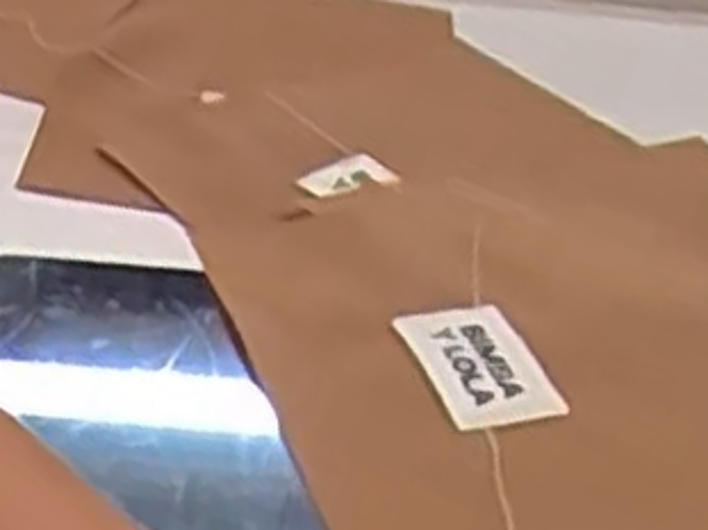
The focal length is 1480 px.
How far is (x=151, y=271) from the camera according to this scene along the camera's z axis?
542 mm

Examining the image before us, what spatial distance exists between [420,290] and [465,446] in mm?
70

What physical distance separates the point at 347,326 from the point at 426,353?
0.029 metres

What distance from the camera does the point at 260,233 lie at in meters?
0.582

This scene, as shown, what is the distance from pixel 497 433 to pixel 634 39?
1.307 feet

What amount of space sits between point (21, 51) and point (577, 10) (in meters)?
0.310

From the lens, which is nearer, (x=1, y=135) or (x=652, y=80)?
(x=1, y=135)

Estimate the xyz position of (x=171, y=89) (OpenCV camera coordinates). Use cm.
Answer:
(-8.5, -8.2, 68.8)

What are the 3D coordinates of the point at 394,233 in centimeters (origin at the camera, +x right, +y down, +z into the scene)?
(1.6, -1.2, 57.7)

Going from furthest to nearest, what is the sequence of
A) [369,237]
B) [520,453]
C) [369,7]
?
[369,7] → [369,237] → [520,453]

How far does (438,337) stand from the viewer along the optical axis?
20.59 inches

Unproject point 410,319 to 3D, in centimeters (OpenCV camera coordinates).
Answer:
(2.0, 1.9, 52.7)

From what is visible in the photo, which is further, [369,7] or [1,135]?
[369,7]

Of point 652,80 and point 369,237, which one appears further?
point 652,80

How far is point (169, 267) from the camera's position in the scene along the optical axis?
544mm

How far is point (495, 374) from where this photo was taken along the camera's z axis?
20.24 inches

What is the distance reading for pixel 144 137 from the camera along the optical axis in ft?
2.113

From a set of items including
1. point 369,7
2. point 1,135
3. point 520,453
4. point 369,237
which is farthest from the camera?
point 369,7

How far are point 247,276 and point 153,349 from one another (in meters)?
0.053

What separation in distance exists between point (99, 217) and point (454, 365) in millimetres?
164

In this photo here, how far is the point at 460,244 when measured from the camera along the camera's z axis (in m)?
0.567

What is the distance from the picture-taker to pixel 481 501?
46.7 centimetres

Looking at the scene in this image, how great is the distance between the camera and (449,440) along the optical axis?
49.1 cm
